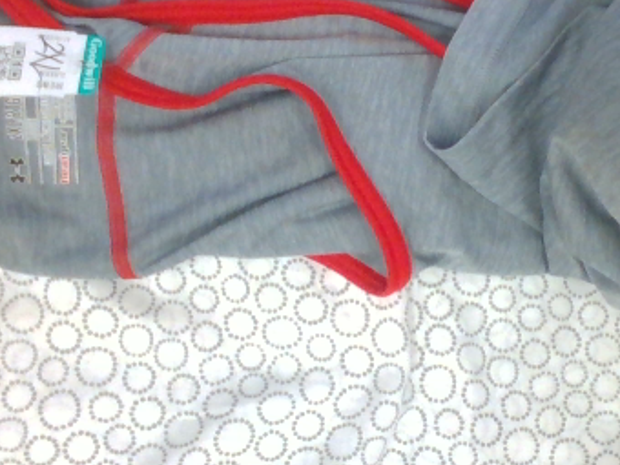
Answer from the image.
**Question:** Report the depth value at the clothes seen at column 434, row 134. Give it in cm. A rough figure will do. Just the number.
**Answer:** 48

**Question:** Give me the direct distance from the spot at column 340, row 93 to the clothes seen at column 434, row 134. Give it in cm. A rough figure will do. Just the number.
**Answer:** 5

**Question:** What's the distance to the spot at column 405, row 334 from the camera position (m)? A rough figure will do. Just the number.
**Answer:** 0.50

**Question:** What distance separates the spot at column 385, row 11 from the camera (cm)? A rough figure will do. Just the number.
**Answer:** 49

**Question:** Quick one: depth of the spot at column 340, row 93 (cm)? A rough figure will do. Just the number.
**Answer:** 48

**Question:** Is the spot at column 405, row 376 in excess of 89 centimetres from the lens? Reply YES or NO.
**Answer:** NO

